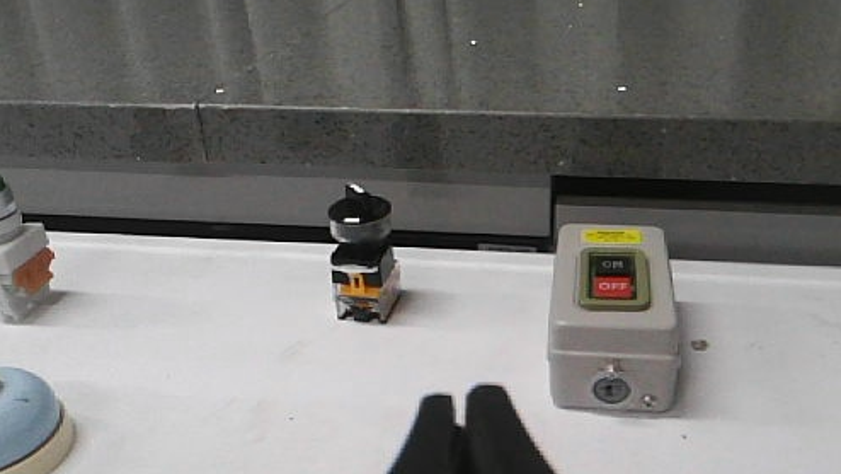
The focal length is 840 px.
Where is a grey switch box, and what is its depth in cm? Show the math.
Position in the image: (615, 335)
Endpoints: (551, 315), (677, 320)
Apparent size = sqrt((677 - 551)**2 + (320 - 315)**2) = 126 px
Real size ~ 5.5 cm
Distance from the camera = focal length * real size / apparent size = 840 * 5.5 / 126 = 36.7 cm
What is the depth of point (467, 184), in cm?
53.3
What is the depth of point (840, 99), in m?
0.488
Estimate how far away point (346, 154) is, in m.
0.518
